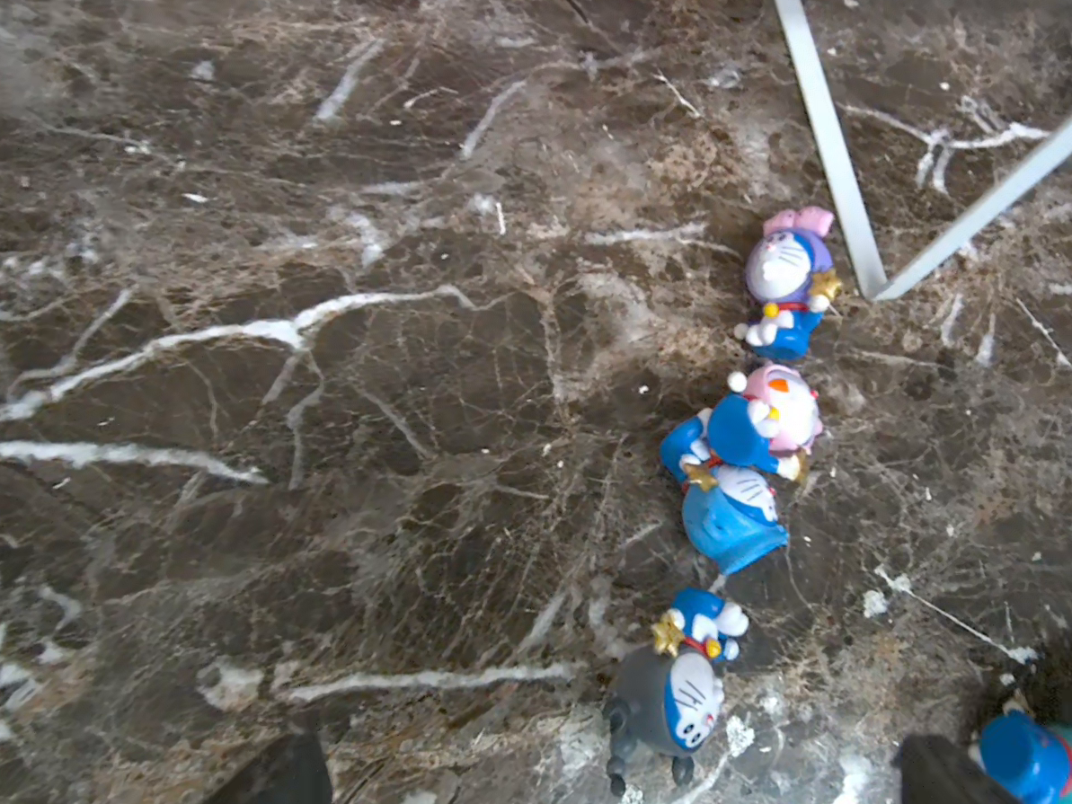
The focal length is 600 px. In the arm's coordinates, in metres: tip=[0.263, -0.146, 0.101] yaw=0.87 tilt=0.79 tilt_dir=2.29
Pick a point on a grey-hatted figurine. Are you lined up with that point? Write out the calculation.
Grey-hatted figurine: pixel (671, 694)
Where the gripper would land if it went straight down: (563, 697)
Offset right in the picture ~ 0.027 m
Offset up in the picture ~ 0.003 m
Picture right, in the arm's axes = (cos(yaw), sin(yaw)) = (cos(0.87), sin(0.87)) = (0.645, 0.764)
Picture up, in the arm's axes = (-sin(yaw), cos(yaw)) = (-0.764, 0.645)
Move = offset right * picture right + offset up * picture up = 0.027 * (0.645, 0.764) + 0.003 * (-0.764, 0.645) = (0.015, 0.023) m
Goal = tip + move = (0.263, -0.146) + (0.015, 0.023) = (0.278, -0.123) m
Length of the move = sqrt(0.015**2 + 0.023**2) = 0.027 m
Lined up (within 0.02 m)? 0.027 >= 0.02, so no
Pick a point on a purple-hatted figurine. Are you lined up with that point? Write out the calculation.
Purple-hatted figurine: pixel (784, 277)
Where the gripper would land if it went straight down: (563, 697)
Offset right in the picture ~ 0.072 m
Offset up in the picture ~ 0.126 m
Picture right, in the arm's axes = (cos(yaw), sin(yaw)) = (cos(0.87), sin(0.87)) = (0.645, 0.764)
Picture up, in the arm's axes = (-sin(yaw), cos(yaw)) = (-0.764, 0.645)
Move = offset right * picture right + offset up * picture up = 0.072 * (0.645, 0.764) + 0.126 * (-0.764, 0.645) = (-0.050, 0.136) m
Goal = tip + move = (0.263, -0.146) + (-0.050, 0.136) = (0.213, -0.010) m
Length of the move = sqrt((-0.050)**2 + 0.136**2) = 0.145 m
Lined up (within 0.02 m)? 0.145 >= 0.02, so no
